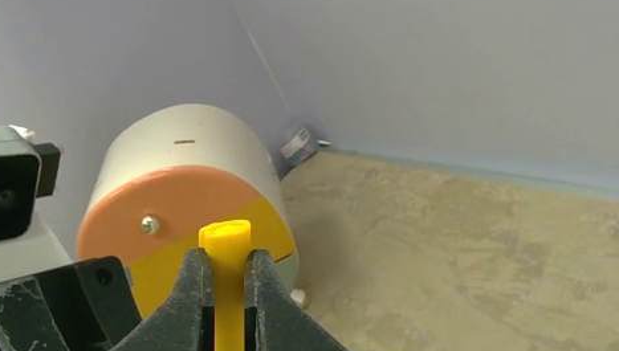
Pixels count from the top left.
Question: What is the distance between the surface at column 41, row 285 and the surface at column 70, row 115, measured point to point? No need to be exact.
Answer: roughly 58cm

Question: Distance from the surface at column 21, row 184 to the surface at column 265, row 110? No need to be exact.
Answer: About 75cm, straight-line.

Question: Between the surface at column 412, row 300 and the surface at column 265, row 110, which is nearer the lens?
Answer: The surface at column 412, row 300, I think.

Question: distance from camera to the surface at column 41, row 285? No need to be exact.
Answer: It's about 20cm away.

